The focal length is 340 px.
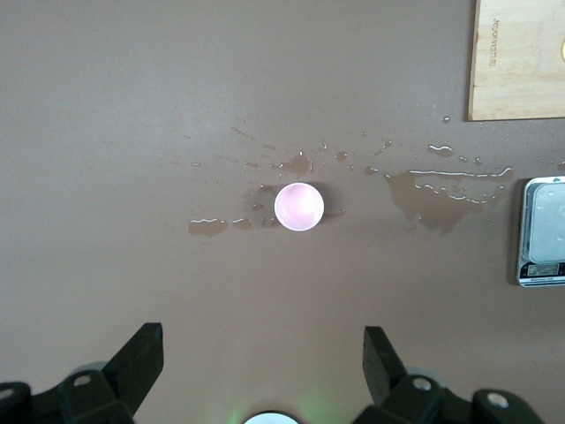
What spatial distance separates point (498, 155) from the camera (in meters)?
0.598

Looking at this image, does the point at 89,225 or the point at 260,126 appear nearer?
the point at 260,126

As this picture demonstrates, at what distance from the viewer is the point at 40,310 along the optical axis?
2.209ft

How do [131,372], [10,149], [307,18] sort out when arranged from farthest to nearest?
[10,149] → [307,18] → [131,372]

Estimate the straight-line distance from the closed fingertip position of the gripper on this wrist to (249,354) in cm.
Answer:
57.3

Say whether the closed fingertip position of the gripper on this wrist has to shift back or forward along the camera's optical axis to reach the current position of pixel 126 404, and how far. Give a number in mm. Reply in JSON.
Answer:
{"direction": "back", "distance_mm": 42}

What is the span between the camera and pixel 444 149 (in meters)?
0.597

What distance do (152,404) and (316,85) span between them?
0.718m

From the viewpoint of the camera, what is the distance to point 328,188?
615 mm

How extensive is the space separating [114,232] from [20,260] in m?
0.195

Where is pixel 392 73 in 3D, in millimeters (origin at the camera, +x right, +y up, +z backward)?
(179, 237, -569)

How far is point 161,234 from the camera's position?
2.090 ft

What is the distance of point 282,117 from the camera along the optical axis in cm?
58.8

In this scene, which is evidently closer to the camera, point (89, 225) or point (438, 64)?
point (438, 64)

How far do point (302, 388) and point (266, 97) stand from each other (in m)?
0.576

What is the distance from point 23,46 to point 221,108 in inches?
13.39

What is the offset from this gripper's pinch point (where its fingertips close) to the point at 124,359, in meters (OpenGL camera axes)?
(-0.047, 0.011, 0.044)

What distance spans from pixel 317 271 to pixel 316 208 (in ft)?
0.505

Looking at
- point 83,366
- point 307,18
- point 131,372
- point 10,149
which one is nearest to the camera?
point 131,372

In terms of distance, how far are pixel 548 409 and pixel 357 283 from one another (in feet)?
1.627

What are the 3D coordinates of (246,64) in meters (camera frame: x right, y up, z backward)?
(-0.064, 0.253, -0.568)

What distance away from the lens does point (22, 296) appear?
0.667m

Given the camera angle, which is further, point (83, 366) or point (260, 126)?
point (83, 366)

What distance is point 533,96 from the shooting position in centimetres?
56.4

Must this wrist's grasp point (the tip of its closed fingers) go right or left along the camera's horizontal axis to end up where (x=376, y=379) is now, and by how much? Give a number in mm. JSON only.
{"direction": "right", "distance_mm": 45}

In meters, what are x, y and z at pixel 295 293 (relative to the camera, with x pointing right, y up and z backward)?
(0.019, -0.150, -0.661)

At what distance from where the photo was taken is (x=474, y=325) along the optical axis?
671mm
